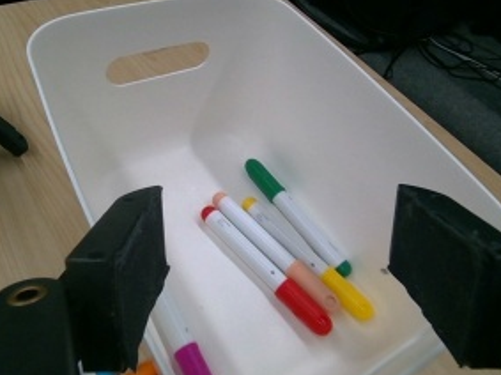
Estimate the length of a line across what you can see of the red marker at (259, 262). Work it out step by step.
True size ≈ 13.5 cm
Endpoints: (204, 207), (328, 331)
Apparent size = √((328 − 204)² + (331 − 207)²) = 175 px
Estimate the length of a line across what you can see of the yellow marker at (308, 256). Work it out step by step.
True size ≈ 13.2 cm
Endpoints: (249, 199), (370, 317)
Apparent size = √((370 − 249)² + (317 − 199)²) = 169 px
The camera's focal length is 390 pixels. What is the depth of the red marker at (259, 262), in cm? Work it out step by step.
Depth = focal length × true size / apparent size = 390 × 13.5 / 175 = 30.1 cm
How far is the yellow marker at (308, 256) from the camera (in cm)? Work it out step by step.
Depth = focal length × true size / apparent size = 390 × 13.2 / 169 = 30.5 cm
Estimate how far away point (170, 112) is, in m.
0.336
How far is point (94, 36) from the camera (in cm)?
25.2
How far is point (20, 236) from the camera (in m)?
0.303
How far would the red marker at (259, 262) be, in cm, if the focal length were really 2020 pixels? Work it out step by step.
Depth = focal length × true size / apparent size = 2020 × 13.5 / 175 = 155.8 cm
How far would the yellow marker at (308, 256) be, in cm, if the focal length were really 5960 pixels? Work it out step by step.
Depth = focal length × true size / apparent size = 5960 × 13.2 / 169 = 465.5 cm
